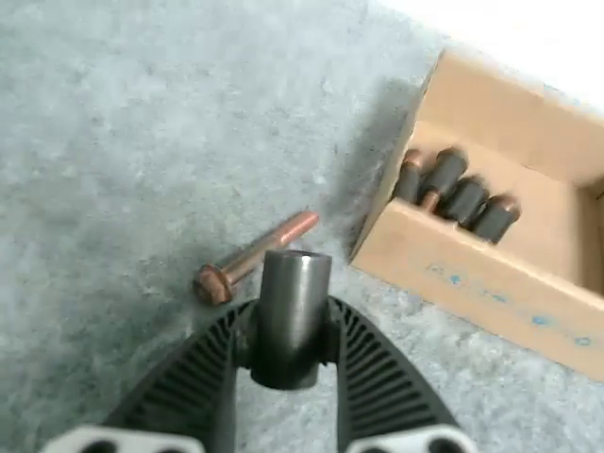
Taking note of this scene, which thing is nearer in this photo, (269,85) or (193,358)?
(193,358)

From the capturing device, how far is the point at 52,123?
221 mm

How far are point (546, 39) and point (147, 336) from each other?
0.395m

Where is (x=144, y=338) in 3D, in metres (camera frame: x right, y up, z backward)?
(-0.068, -0.045, -0.173)

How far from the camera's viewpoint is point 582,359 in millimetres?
208

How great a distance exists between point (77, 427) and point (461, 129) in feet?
0.898

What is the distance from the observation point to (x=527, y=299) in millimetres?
186

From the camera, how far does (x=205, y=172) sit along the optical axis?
229 mm

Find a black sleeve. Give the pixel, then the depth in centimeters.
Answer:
(291, 310), 11.3 centimeters

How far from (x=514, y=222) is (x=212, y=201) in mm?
174

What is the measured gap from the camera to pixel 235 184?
23.0 cm

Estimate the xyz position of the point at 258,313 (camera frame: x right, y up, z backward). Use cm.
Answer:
(-1.5, -2.4, -11.8)

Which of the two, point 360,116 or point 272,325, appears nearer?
point 272,325

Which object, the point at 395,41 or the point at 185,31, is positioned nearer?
the point at 185,31

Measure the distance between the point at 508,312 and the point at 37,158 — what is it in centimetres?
23.6

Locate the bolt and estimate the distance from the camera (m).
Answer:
[252, 259], 0.197 m

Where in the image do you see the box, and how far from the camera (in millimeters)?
[490, 282], 186 millimeters

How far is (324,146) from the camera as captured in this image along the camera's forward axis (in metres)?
0.265

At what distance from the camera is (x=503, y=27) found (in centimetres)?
37.8

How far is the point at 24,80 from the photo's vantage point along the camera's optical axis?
0.760ft
